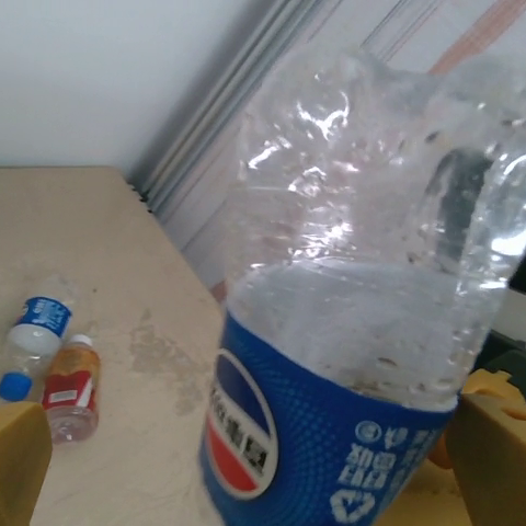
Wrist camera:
Someone directly in front of the camera, looking back at it, wants to face the white barcode label at (65,395). Should they turn left or right?
=> right
To make the white barcode label at (65,395)'s bounding box enclose the blue label at (299,449) as well, do you extend it on the left or right side?
=> right
